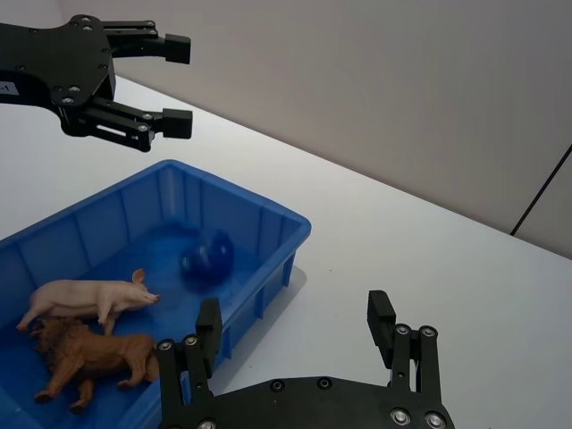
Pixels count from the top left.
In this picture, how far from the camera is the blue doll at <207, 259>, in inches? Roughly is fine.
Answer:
13 inches.
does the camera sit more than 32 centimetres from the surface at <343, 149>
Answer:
Yes.
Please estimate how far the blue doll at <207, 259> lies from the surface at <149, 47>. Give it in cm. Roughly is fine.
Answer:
18 centimetres.
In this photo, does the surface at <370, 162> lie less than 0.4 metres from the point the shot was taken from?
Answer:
No.
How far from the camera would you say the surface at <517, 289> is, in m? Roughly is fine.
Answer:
0.39 metres.
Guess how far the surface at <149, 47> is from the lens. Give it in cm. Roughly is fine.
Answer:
27 centimetres.
